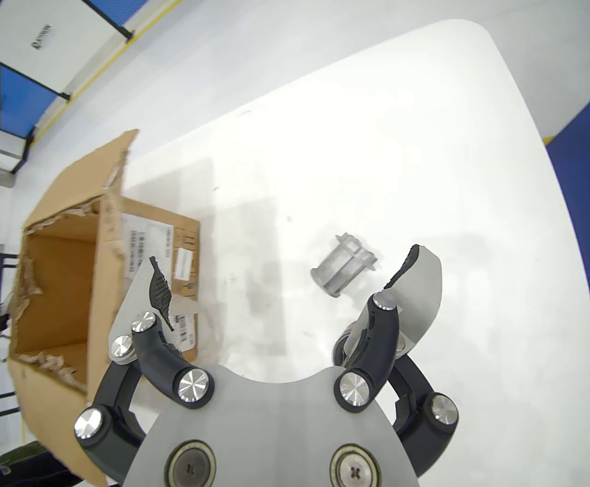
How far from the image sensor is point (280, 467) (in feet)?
0.149

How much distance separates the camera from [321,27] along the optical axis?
1.169 meters

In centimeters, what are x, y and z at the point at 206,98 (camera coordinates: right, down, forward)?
(-52.4, -94.4, 149.0)

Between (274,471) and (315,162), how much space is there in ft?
1.067

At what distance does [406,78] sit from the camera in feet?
0.922

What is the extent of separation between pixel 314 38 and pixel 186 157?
49.58 inches

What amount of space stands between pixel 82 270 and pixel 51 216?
250mm

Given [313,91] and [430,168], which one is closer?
[430,168]

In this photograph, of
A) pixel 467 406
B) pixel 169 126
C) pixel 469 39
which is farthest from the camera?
pixel 169 126

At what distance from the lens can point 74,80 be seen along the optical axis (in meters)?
2.617

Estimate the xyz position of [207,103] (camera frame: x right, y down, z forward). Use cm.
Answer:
(-51.8, -91.0, 148.4)

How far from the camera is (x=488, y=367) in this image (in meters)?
0.201

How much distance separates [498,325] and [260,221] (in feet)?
1.035

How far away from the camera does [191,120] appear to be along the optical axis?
1525 mm

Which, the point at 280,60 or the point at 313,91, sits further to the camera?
the point at 280,60

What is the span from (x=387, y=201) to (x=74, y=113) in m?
3.789

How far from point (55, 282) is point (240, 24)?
6.219 feet

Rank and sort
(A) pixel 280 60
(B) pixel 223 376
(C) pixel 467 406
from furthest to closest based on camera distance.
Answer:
(A) pixel 280 60, (C) pixel 467 406, (B) pixel 223 376

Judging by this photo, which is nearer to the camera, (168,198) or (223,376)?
(223,376)

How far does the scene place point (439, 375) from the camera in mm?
219

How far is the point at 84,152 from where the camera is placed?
220.8 cm

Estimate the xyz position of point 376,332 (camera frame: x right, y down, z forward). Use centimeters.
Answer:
(3.1, 3.2, 7.2)

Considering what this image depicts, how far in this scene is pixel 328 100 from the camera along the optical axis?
1.079 ft
